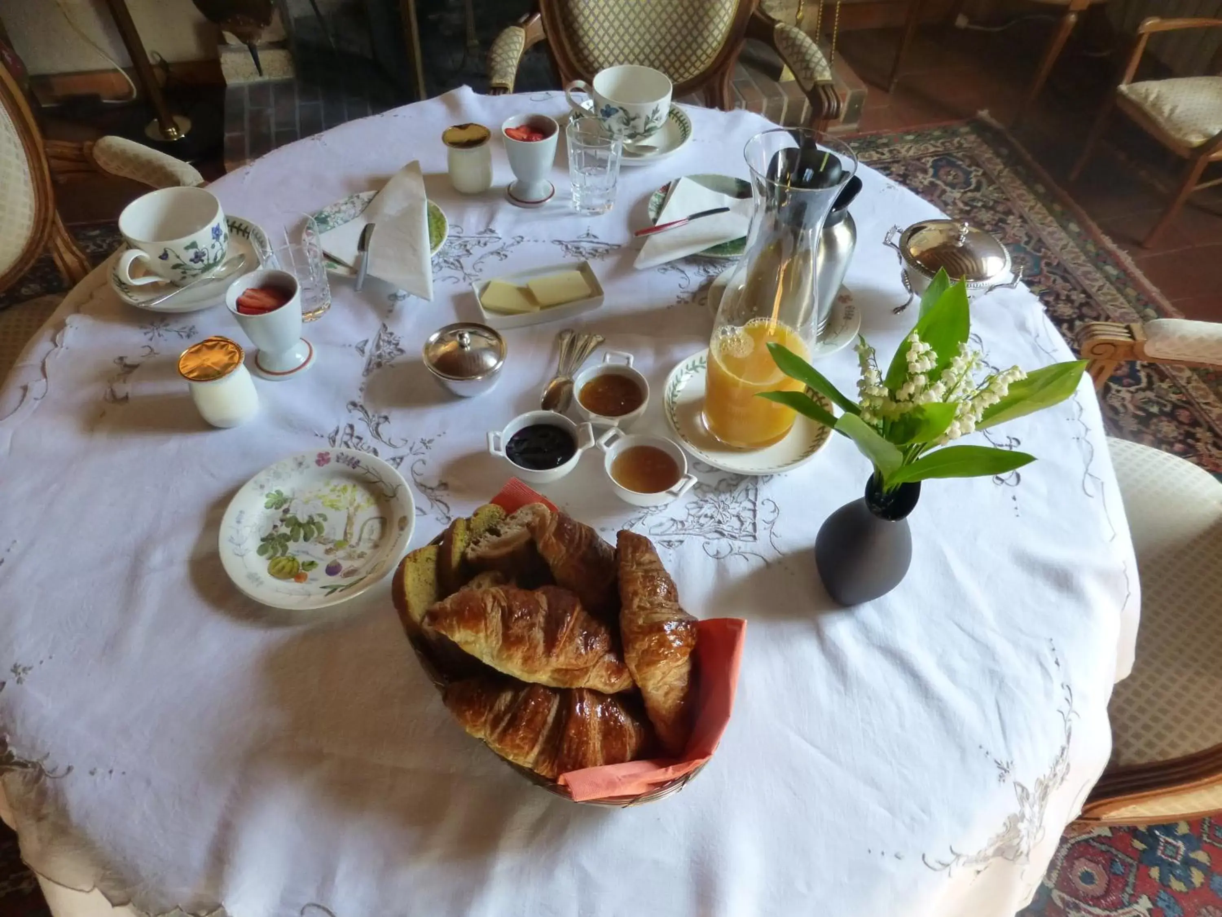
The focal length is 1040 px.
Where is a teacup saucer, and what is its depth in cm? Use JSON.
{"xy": [715, 450], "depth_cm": 90.9}
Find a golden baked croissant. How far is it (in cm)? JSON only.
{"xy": [655, 640], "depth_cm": 68.7}
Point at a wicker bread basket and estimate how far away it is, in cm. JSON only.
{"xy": [528, 773], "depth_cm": 68.0}
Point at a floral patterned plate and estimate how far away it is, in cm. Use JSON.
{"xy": [315, 530], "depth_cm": 84.9}
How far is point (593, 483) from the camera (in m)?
0.882
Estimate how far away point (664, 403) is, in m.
0.936
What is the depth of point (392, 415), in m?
0.935
